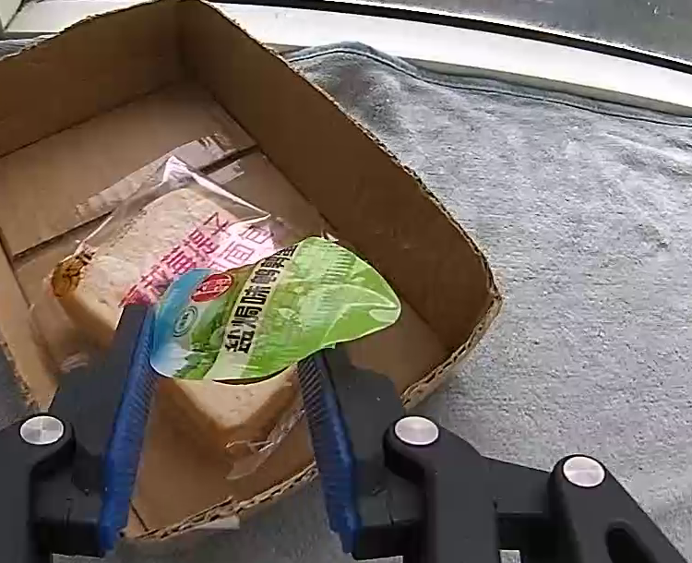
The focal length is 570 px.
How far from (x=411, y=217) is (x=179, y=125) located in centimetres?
15.7

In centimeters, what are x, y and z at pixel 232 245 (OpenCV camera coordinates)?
(-4.7, -1.5, 23.1)

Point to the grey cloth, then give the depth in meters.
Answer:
(679, 334), 0.290 meters

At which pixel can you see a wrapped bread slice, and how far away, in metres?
[145, 261], 0.218 metres

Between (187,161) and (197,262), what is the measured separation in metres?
0.099

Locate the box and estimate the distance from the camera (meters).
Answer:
(439, 224), 0.236 meters

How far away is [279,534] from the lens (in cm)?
21.5

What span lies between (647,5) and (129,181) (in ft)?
1.292

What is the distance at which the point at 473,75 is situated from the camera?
1.234 ft

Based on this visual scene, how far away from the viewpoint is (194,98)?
0.329 metres

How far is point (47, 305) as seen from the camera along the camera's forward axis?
0.800 feet

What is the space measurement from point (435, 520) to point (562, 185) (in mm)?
309

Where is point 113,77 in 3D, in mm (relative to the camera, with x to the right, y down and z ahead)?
(-138, -121, 305)

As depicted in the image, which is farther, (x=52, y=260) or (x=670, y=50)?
(x=670, y=50)

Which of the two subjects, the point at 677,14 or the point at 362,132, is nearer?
the point at 362,132

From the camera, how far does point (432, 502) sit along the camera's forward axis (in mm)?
71

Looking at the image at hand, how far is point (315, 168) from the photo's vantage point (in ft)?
0.936

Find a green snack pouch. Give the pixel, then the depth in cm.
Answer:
(282, 306), 10.5 cm

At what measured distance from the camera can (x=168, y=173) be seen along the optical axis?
24.1cm

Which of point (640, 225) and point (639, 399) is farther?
point (640, 225)

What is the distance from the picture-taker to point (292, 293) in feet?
0.351
